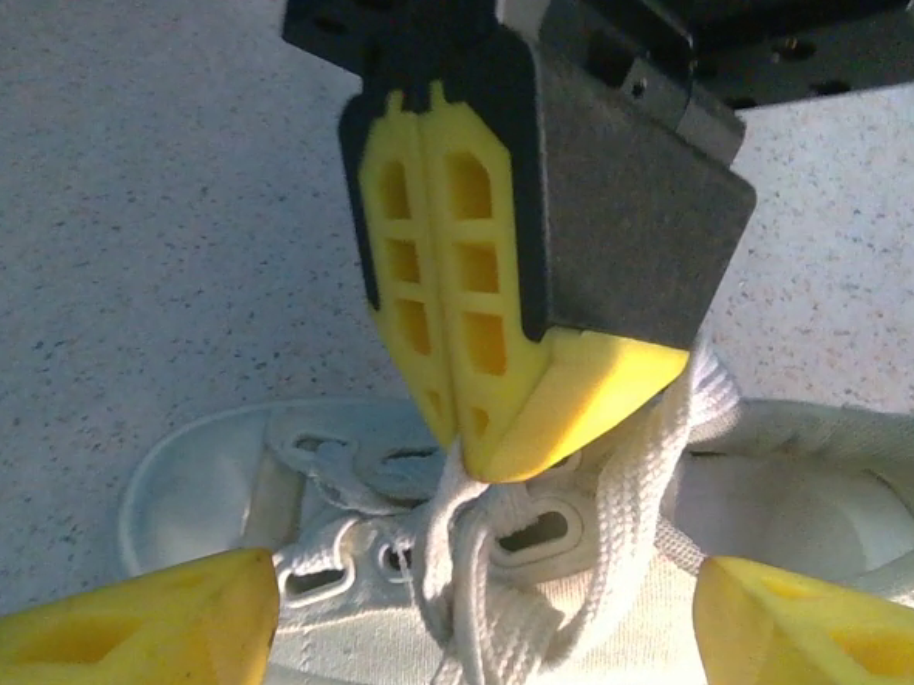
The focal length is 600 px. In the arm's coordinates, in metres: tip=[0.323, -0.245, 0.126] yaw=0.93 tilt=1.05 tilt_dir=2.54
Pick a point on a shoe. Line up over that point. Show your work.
Shoe: at (453, 608)
Going straight down, the gripper lands at: (493, 622)
Gap right in the picture ≈ -0.008 m
Gap up in the picture ≈ 0.002 m
Picture right, in the arm's axes = (cos(yaw), sin(yaw)) = (cos(0.93), sin(0.93)) = (0.598, 0.802)
Picture up, in the arm's axes = (-sin(yaw), cos(yaw)) = (-0.802, 0.598)
Move = gap right * picture right + gap up * picture up = -0.008 * (0.598, 0.802) + 0.002 * (-0.802, 0.598) = (-0.006, -0.005) m
New position = tip + move = (0.323, -0.245) + (-0.006, -0.005) = (0.317, -0.250) m
Distance to move = sqrt((-0.006)^2 + (-0.005)^2) = 0.008 m
Lined up to begin with (within 0.02 m)? 0.008 < 0.02, so yes
